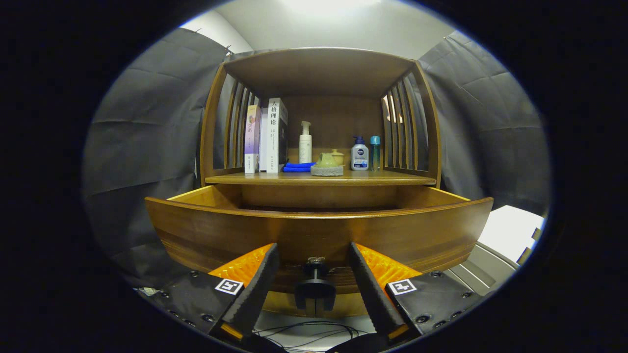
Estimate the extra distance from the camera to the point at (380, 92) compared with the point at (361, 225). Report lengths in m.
0.380
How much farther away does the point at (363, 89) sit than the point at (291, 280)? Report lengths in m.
0.370
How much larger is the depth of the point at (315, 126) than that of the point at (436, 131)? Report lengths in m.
0.351
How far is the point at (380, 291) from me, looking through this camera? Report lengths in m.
0.064
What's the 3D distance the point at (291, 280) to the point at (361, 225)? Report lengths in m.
0.107
